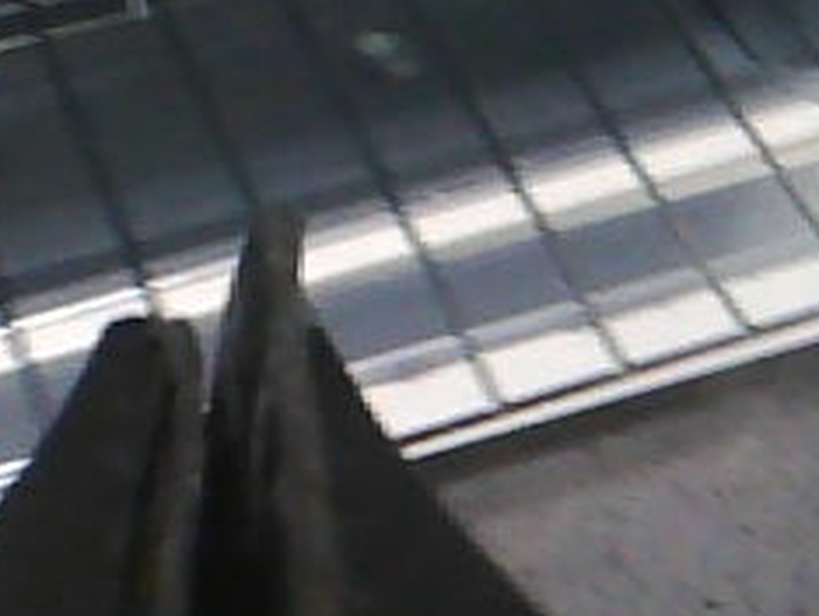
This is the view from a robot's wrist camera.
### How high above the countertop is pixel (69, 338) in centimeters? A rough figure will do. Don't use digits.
Four centimetres

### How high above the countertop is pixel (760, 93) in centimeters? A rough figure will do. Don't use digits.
Four centimetres

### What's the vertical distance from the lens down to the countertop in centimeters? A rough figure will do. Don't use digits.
Thirty centimetres

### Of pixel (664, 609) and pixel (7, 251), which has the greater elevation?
Pixel (7, 251)

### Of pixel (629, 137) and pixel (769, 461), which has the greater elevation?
Pixel (629, 137)

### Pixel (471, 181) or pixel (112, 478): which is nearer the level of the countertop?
Pixel (471, 181)

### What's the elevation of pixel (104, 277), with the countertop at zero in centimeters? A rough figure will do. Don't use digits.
Four centimetres

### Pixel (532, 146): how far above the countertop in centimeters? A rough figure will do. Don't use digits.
Four centimetres

